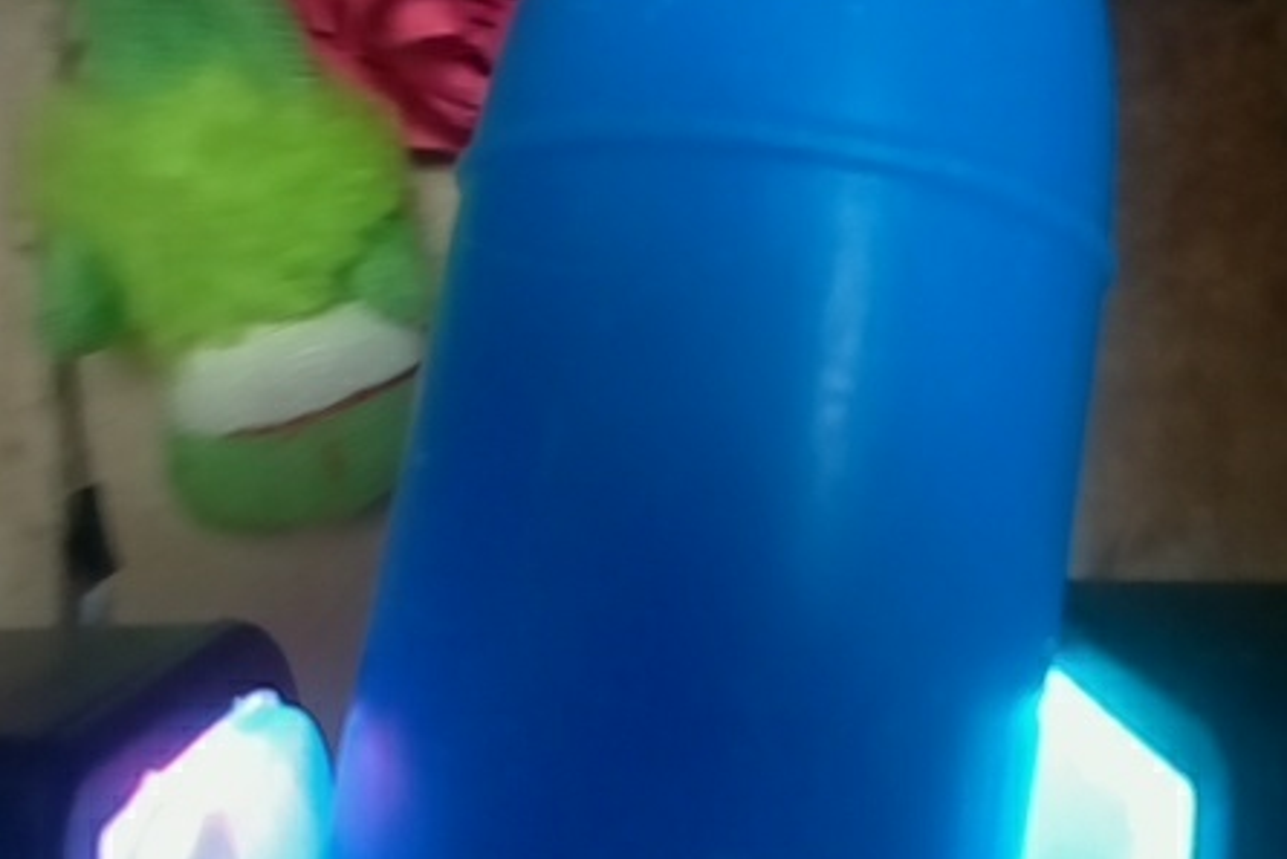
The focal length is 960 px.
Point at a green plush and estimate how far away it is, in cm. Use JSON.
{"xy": [227, 258], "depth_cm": 10.6}
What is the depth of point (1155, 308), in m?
0.156
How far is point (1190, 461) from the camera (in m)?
0.156
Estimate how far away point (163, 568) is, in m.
0.138
